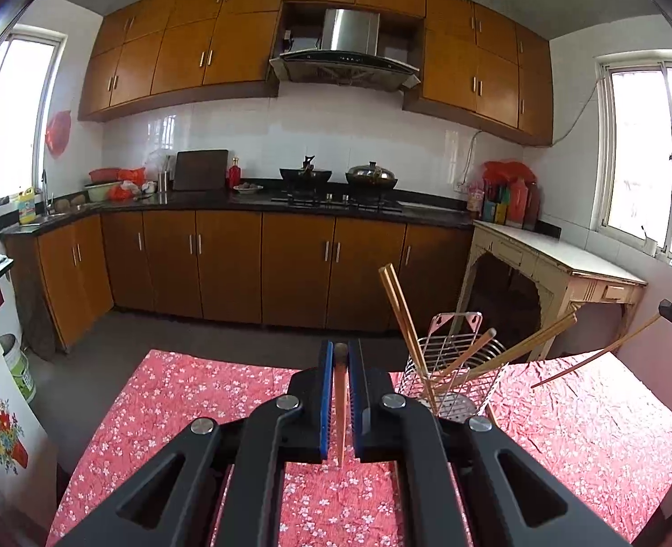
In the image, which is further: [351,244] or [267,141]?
[267,141]

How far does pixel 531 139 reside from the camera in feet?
4.939

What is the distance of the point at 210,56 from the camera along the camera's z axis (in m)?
1.158

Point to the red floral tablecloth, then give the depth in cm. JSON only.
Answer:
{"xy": [172, 413], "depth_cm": 31.3}

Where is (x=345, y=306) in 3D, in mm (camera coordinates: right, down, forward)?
(55, 188, 1577)

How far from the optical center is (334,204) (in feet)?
4.775

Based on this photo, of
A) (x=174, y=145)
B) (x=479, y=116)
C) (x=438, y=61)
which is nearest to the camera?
(x=438, y=61)

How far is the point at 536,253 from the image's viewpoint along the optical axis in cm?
86.2

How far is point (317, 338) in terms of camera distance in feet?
5.302

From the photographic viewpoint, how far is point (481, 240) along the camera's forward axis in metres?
1.314

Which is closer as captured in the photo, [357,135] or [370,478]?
[370,478]

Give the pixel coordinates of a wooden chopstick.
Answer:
(340, 404)

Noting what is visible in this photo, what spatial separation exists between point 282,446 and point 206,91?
1.935m

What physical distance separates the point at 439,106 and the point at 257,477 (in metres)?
1.882

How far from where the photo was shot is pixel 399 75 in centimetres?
128.8

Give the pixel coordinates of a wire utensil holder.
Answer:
[450, 368]

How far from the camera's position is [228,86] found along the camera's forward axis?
1306 mm

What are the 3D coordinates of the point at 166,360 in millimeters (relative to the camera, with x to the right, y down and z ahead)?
(-303, 153, 412)

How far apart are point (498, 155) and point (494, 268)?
3.538 ft

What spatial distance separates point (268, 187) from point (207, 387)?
1.639 m
